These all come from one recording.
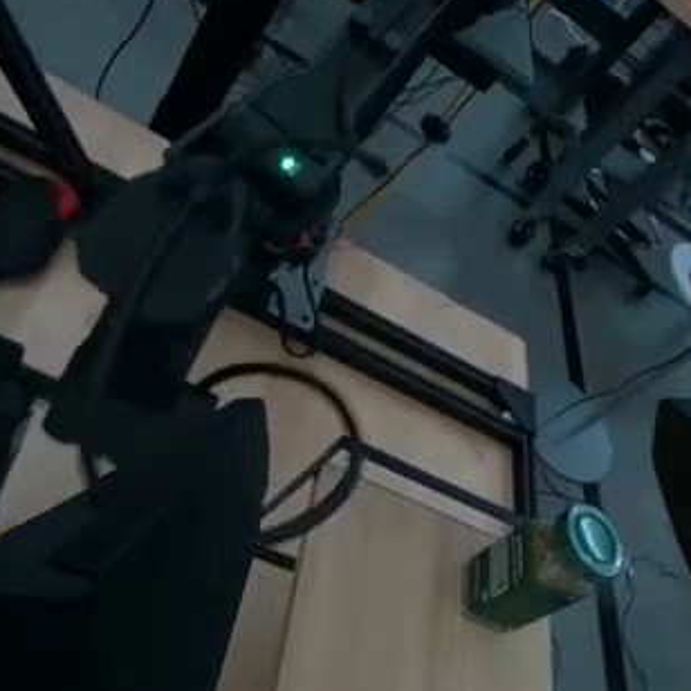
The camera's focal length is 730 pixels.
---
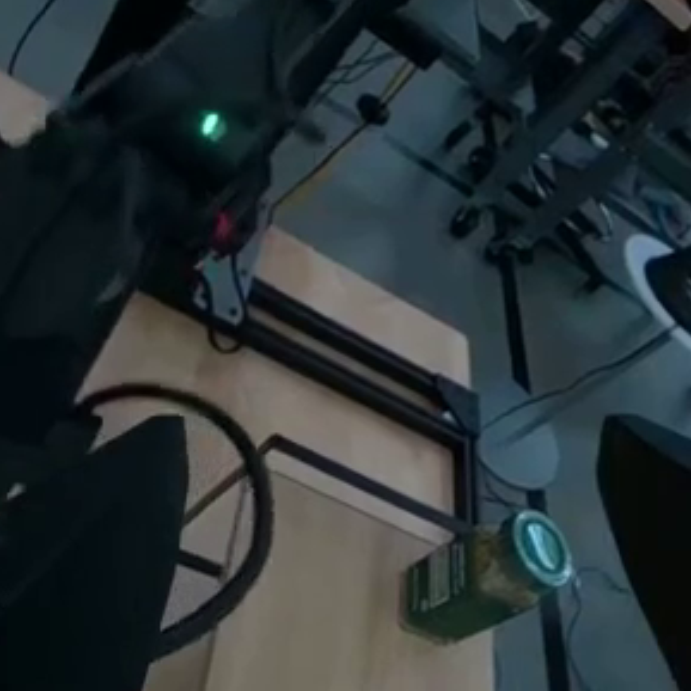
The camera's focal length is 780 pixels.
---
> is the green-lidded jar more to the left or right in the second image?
Right.
